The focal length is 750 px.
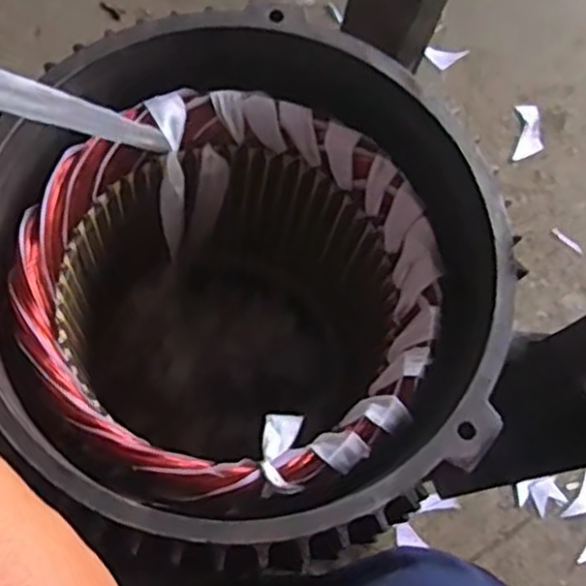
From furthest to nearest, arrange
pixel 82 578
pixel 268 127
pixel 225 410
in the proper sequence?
pixel 225 410, pixel 268 127, pixel 82 578

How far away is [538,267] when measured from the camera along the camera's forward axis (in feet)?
3.174

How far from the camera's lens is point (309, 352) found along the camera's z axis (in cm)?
86.7

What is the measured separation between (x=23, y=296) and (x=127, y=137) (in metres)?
0.131

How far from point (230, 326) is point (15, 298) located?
0.390m

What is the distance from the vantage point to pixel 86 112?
424 mm

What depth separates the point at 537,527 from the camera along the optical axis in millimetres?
868

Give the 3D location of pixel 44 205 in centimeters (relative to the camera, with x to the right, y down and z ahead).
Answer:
(-17.6, -6.1, 51.4)

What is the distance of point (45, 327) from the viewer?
0.503m

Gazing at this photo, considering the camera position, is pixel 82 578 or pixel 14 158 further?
pixel 14 158

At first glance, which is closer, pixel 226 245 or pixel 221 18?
pixel 221 18

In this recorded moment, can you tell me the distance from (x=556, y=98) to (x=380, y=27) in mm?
566

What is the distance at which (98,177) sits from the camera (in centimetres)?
54.9

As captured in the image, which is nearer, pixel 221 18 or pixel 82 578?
pixel 82 578

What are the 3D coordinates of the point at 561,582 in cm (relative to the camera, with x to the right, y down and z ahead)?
(28.9, 31.7, 84.9)

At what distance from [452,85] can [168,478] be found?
75.7cm

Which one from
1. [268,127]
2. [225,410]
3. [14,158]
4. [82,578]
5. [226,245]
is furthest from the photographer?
[225,410]

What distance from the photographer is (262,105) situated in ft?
1.806

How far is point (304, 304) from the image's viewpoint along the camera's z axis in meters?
0.872

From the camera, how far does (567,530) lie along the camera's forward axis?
87.1 centimetres

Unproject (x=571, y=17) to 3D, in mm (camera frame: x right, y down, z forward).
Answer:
(382, -381, 1096)

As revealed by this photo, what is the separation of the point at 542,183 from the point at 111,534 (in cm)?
78.5

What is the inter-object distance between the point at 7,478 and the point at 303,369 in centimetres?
66.2
